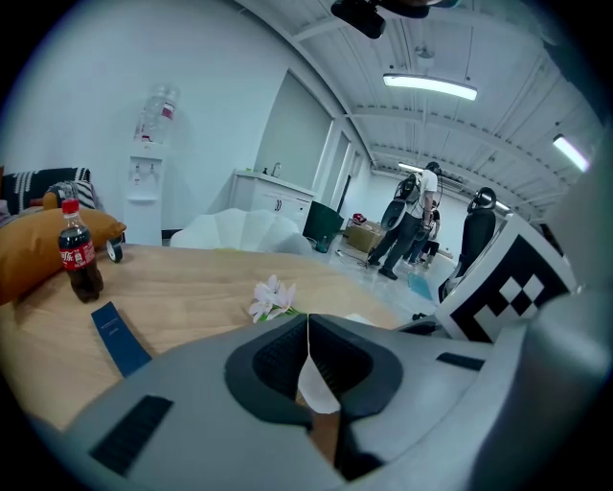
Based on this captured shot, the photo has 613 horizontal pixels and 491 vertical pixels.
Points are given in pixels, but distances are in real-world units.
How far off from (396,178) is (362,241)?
2786 millimetres

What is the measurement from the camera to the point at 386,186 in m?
4.08

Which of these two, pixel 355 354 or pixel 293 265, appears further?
pixel 293 265

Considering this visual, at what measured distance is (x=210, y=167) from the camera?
1.21m

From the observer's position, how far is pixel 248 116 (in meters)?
1.24

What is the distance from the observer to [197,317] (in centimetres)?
18.3

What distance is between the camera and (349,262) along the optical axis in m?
2.06

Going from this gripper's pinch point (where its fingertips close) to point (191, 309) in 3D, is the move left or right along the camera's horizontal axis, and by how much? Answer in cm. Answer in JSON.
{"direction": "left", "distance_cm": 19.7}

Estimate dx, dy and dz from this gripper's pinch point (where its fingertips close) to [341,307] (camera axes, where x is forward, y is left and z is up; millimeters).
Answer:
(211, -76, -94)

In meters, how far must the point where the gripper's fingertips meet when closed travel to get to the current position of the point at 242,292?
0.22

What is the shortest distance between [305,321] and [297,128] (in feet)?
8.55

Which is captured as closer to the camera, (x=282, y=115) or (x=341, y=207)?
(x=282, y=115)

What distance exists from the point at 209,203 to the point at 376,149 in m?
4.39

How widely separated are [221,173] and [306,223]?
4.767ft

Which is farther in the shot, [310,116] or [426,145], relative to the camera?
[426,145]

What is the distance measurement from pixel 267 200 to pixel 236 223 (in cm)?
50.3

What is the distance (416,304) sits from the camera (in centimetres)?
135.8

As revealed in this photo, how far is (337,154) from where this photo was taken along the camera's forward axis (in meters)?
3.08

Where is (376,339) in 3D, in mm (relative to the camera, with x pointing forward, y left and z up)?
(67, -39, -53)

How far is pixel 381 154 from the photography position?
3.58m

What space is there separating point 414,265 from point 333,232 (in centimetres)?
240.8

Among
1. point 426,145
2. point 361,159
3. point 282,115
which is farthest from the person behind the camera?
point 361,159

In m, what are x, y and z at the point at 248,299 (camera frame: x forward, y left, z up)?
(0.262, 0.112, -0.107)

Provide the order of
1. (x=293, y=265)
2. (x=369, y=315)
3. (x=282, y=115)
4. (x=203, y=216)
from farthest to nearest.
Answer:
(x=282, y=115), (x=203, y=216), (x=293, y=265), (x=369, y=315)

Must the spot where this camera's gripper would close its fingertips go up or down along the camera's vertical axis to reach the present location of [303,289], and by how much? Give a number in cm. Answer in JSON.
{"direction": "down", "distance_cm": 5.8}

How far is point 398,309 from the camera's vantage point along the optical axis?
1.21 m

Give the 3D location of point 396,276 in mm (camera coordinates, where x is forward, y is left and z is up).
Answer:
(1937, -1343, -477)
